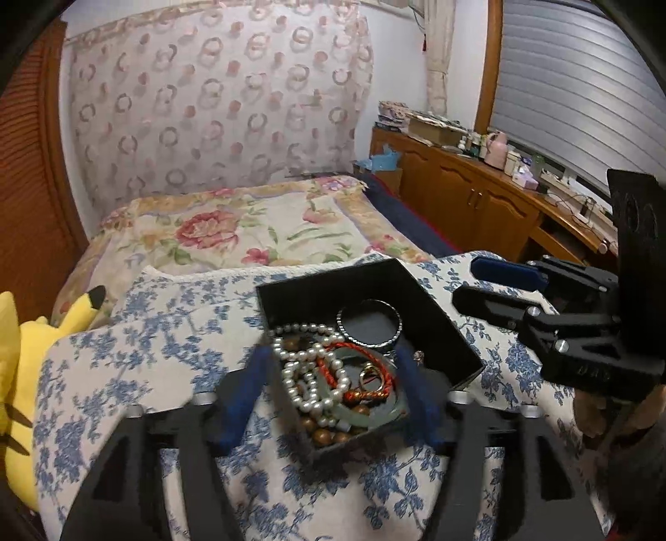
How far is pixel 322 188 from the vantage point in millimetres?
1206

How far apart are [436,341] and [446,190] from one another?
151.3cm

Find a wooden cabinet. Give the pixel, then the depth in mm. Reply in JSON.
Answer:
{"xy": [479, 199], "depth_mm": 1220}

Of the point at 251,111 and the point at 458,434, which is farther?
the point at 251,111

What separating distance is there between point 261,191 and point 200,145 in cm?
85.5

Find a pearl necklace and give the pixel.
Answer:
(300, 362)

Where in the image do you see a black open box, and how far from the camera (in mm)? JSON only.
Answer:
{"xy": [333, 278], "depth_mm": 213}

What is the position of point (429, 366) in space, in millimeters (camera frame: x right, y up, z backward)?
(85, -73, -207)

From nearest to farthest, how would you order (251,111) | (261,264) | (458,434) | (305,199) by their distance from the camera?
1. (458,434)
2. (261,264)
3. (305,199)
4. (251,111)

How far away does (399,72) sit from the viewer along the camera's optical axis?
158.4 centimetres

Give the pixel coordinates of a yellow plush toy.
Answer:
(17, 375)

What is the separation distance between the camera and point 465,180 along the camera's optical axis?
49.98 inches

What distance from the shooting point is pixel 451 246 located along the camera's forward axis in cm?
92.0

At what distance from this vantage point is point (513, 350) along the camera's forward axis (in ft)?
0.747

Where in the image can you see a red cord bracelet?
(358,362)

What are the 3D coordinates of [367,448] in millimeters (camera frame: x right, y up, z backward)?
(25, -119, -156)

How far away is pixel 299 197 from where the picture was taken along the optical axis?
1121mm

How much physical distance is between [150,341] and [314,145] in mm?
1969

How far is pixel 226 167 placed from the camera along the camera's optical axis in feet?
5.401

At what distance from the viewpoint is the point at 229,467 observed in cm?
13.4

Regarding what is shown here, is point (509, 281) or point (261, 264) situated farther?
point (261, 264)

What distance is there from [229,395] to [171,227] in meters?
1.049

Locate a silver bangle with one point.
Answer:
(369, 323)
